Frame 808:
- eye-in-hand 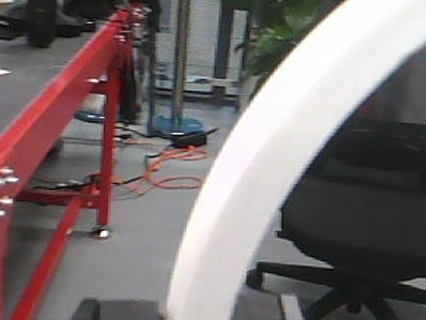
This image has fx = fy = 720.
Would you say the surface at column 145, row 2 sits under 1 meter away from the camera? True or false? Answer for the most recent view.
false
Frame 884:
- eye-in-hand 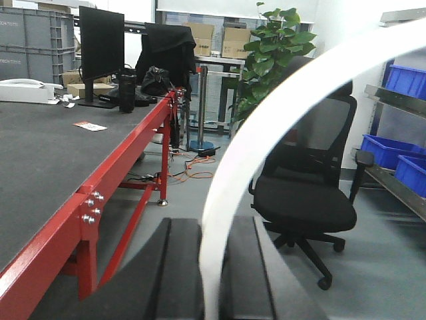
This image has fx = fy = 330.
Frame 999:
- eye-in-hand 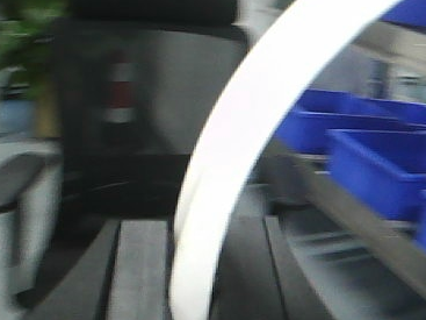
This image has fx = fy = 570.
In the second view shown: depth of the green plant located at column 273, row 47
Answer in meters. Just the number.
3.07
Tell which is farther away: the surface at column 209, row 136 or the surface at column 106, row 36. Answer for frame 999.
surface at column 106, row 36
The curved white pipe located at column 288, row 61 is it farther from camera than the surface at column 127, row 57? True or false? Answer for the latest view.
false
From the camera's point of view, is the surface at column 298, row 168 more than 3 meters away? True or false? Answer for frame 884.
false
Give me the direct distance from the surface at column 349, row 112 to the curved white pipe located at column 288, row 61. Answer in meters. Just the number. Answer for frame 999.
2.49
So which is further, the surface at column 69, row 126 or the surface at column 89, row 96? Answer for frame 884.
surface at column 89, row 96
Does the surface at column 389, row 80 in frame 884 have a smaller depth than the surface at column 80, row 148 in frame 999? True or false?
false
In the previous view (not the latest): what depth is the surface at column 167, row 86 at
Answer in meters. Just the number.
2.09
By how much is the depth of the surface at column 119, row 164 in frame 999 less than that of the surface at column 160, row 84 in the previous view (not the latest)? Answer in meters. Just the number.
0.62
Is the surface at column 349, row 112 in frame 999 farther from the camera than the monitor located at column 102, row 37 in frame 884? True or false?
true
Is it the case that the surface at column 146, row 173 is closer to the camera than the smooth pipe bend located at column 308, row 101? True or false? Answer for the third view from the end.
false
